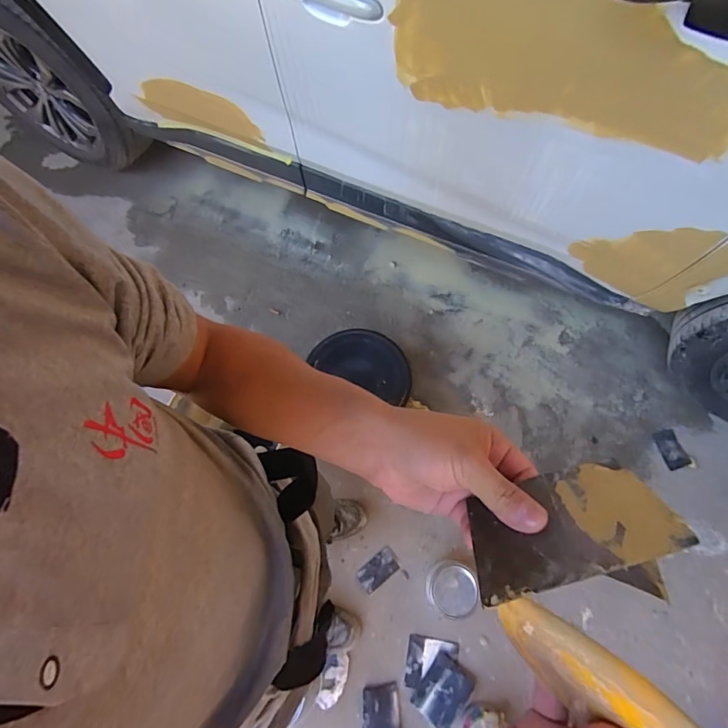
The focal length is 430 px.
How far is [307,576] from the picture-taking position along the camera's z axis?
17.75 inches

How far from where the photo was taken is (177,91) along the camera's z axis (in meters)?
1.182

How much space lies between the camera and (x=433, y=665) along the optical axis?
3.981 feet

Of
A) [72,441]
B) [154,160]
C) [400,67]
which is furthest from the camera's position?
[154,160]

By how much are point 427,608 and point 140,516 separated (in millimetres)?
1214

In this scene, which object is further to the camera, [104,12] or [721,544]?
[721,544]

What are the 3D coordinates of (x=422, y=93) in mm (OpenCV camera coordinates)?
(125, -574, 871)

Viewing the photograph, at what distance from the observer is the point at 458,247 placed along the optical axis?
1.283 m

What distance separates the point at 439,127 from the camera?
3.020 feet

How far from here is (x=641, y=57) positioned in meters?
0.649

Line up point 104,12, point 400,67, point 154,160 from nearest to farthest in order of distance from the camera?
1. point 400,67
2. point 104,12
3. point 154,160

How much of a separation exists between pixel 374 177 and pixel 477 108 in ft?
1.270

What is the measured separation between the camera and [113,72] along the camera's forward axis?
1.222 meters

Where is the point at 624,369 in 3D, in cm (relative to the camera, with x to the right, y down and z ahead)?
(87.9, 1.2, 143.1)

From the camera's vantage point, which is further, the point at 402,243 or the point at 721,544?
the point at 402,243

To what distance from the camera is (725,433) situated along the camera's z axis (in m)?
1.360

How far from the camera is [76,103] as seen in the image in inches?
57.26

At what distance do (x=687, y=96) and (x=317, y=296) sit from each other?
1.224m

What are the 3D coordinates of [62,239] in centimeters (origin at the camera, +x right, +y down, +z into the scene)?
(-15.1, -6.4, 22.1)

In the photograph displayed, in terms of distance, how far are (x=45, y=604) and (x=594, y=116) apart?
966mm

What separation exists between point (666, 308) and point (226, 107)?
1.304m

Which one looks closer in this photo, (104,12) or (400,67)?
(400,67)

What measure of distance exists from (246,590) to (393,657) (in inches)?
43.06
